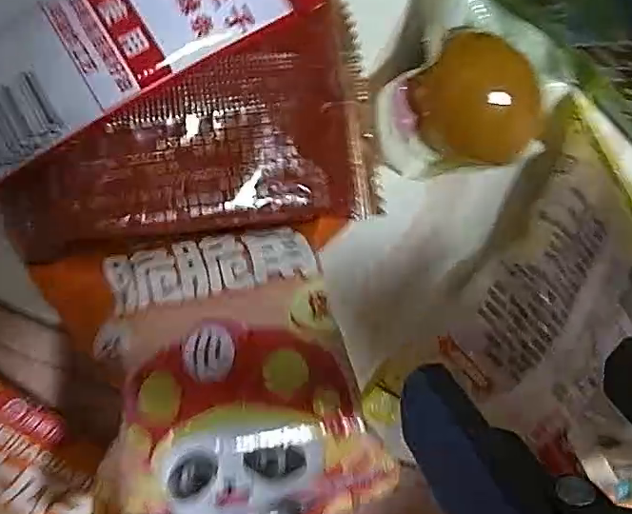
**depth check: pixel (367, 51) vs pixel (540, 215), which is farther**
pixel (540, 215)

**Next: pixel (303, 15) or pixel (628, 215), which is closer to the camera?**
pixel (303, 15)

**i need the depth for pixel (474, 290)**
223 millimetres

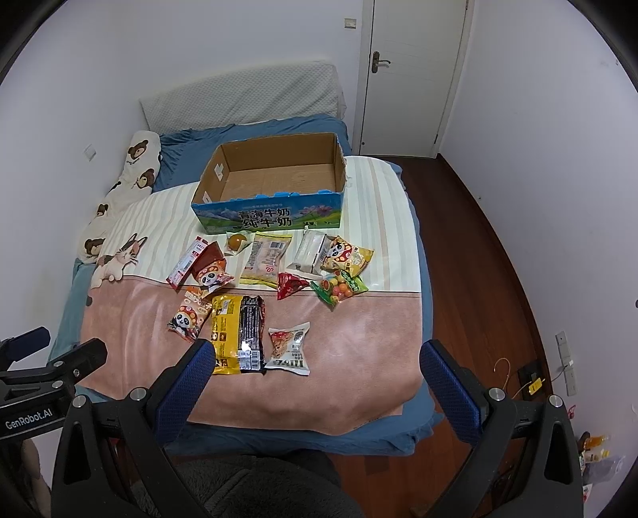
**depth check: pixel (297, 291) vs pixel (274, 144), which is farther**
pixel (274, 144)

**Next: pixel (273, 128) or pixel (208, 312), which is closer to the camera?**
pixel (208, 312)

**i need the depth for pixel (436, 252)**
1449 millimetres

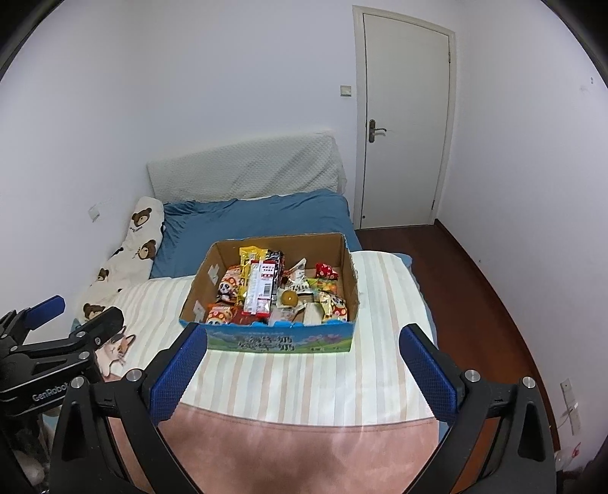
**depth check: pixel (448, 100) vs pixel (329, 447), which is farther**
pixel (448, 100)

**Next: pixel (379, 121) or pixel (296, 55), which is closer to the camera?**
pixel (296, 55)

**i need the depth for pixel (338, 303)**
446 millimetres

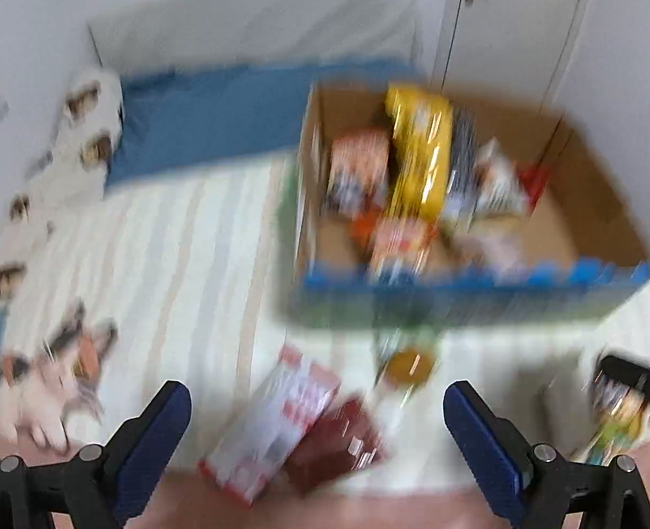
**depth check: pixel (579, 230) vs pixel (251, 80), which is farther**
pixel (251, 80)

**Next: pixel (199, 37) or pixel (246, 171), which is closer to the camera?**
pixel (246, 171)

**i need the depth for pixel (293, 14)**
1099 millimetres

